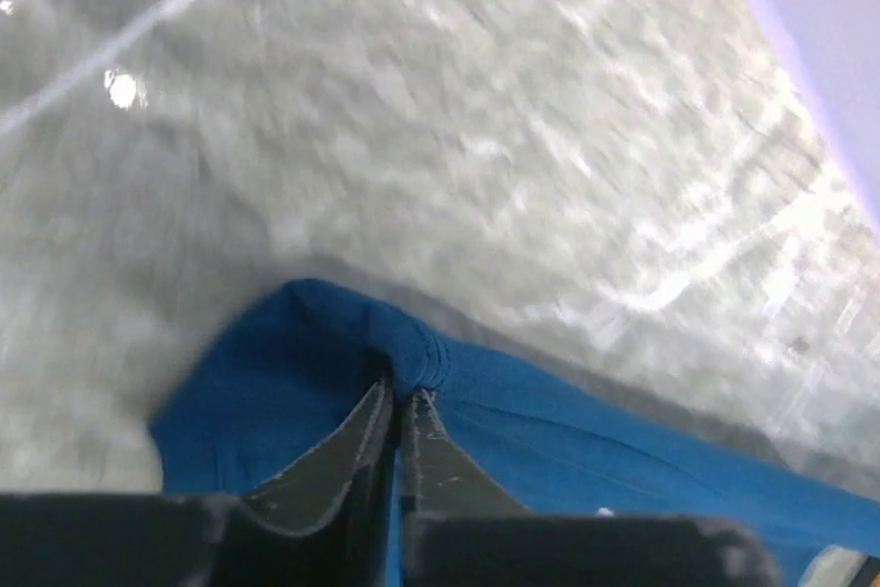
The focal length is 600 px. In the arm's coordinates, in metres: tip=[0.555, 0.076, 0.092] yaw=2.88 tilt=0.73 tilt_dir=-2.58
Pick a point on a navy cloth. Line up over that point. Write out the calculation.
Navy cloth: pixel (284, 374)
Where the gripper would land: (305, 317)
Offset right in the picture ≈ -0.008 m
Offset up in the picture ≈ -0.020 m
Picture right, in the arm's axes = (cos(yaw), sin(yaw)) = (cos(2.88), sin(2.88)) = (-0.966, 0.259)
Picture up, in the arm's axes = (-sin(yaw), cos(yaw)) = (-0.259, -0.966)
Move = offset right × picture right + offset up × picture up = -0.008 × (-0.966, 0.259) + (-0.020) × (-0.259, -0.966) = (0.013, 0.017) m
New position = tip + move = (0.555, 0.076) + (0.013, 0.017) = (0.568, 0.093) m
Distance to move = √(0.013² + 0.017²) = 0.021 m
Lined up before the move (within 0.02 m)? 0.021 ≥ 0.02, so no
